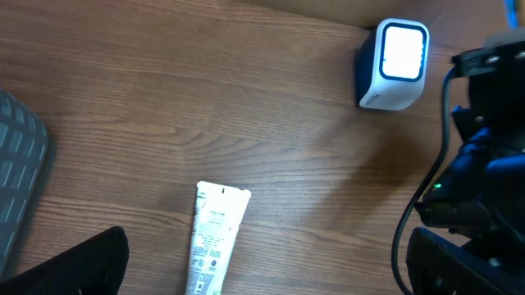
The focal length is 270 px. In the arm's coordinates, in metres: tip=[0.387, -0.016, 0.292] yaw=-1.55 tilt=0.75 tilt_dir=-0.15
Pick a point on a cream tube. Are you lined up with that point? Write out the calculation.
Cream tube: pixel (221, 201)
Where the gripper would land, going straight down: (229, 228)
Offset right in the picture ≈ -0.012 m
Offset up in the picture ≈ 0.035 m
Picture right, in the arm's axes = (cos(yaw), sin(yaw)) = (cos(-1.55), sin(-1.55)) = (0.021, -1.000)
Picture up, in the arm's axes = (-sin(yaw), cos(yaw)) = (1.000, 0.021)
Move = offset right · picture right + offset up · picture up = -0.012 · (0.021, -1.000) + 0.035 · (1.000, 0.021) = (0.035, 0.013) m
Goal = tip + move = (0.387, -0.016) + (0.035, 0.013) = (0.422, -0.003) m
Length of the move = √(0.035² + 0.013²) = 0.037 m
Lined up (within 0.02 m)? 0.037 ≥ 0.02, so no
